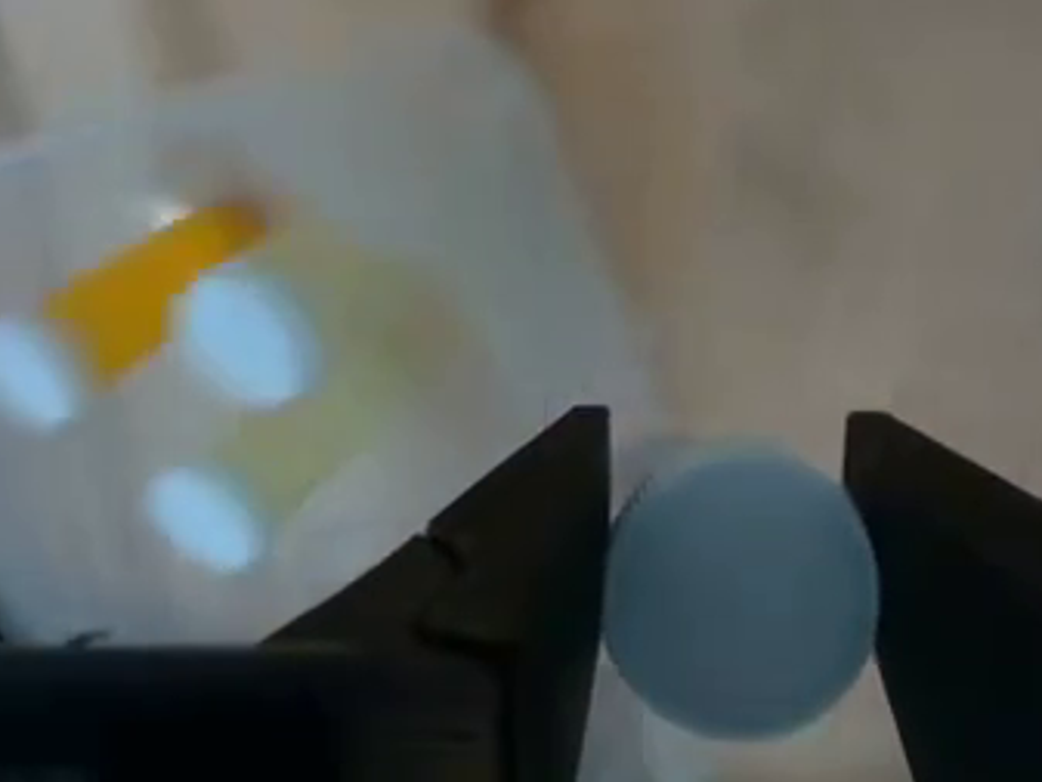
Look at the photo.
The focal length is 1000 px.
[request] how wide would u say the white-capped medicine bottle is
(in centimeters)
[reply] around 2.5 cm
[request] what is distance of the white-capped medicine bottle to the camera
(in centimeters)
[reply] around 9.1 cm
